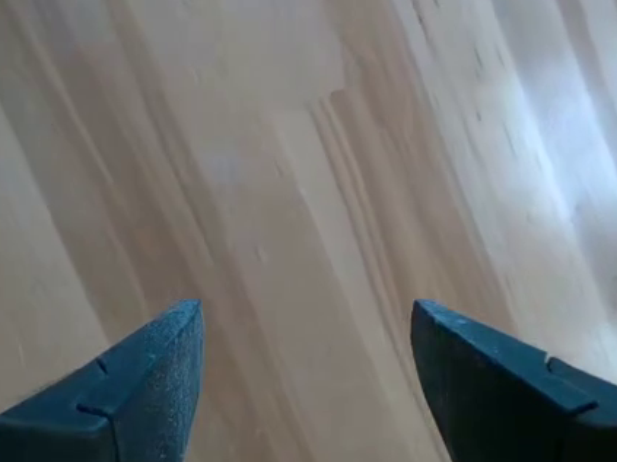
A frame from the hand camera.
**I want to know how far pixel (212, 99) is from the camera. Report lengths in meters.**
0.18m

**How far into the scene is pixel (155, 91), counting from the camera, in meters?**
0.17m

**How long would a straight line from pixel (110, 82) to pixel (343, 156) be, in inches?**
4in

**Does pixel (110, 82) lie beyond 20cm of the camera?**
nope

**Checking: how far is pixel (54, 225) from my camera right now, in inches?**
6in

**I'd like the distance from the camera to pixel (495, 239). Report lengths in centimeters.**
23cm

